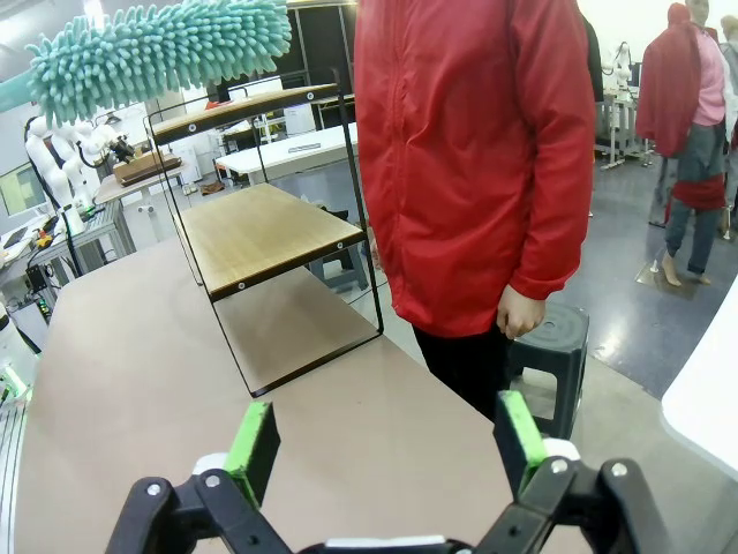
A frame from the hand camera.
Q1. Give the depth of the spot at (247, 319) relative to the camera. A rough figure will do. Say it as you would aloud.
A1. Six hundred eighty-three millimetres

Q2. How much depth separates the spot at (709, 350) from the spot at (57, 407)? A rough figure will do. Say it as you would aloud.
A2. One hundred six millimetres

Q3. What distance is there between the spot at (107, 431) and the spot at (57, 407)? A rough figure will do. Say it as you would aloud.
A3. One hundred fifty-nine millimetres

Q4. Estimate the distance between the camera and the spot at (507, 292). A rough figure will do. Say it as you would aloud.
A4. Six hundred two millimetres

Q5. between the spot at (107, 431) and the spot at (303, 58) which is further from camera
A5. The spot at (303, 58)

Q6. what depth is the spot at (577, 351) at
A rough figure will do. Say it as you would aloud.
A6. One thousand seventy-seven millimetres

